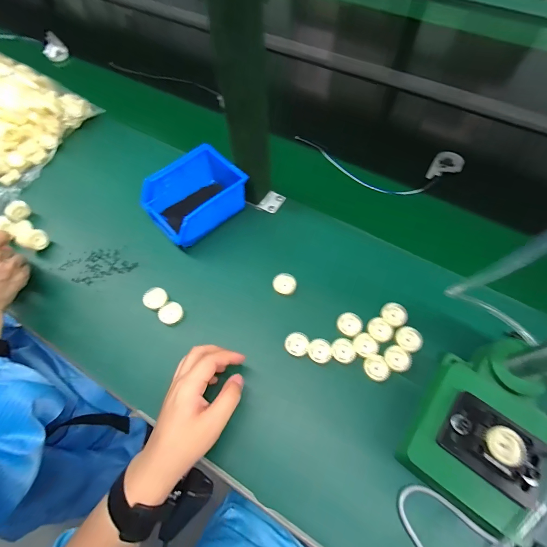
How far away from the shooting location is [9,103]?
1.921ft

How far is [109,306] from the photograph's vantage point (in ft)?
1.571

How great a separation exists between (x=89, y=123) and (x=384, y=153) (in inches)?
38.72

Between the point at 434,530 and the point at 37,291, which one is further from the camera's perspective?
the point at 37,291

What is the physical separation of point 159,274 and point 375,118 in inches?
40.15

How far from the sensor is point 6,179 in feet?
1.870

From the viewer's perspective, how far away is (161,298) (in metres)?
0.455

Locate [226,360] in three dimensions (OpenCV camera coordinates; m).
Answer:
(-0.054, 0.099, 0.360)

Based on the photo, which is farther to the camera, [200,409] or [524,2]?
[524,2]

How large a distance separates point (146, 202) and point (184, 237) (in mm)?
95

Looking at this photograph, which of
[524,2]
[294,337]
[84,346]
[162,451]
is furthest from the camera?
[524,2]

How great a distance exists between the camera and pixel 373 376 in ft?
1.300

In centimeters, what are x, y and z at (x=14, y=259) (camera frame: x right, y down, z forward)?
(-35.5, -1.9, 43.1)

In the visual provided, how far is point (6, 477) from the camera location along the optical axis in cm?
34.5

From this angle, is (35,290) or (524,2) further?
(524,2)

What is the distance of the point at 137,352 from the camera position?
48.2 centimetres

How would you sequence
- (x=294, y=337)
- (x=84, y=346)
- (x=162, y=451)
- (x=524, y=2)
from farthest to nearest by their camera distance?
(x=524, y=2) > (x=84, y=346) > (x=294, y=337) > (x=162, y=451)

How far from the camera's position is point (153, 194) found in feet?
1.632

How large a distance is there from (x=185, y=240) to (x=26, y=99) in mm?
446

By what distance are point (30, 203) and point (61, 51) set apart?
19.46 inches

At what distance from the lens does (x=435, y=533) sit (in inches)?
13.15

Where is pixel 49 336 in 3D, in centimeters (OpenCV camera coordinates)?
(-32.8, 9.3, 46.2)

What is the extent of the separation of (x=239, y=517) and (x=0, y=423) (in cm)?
36.3
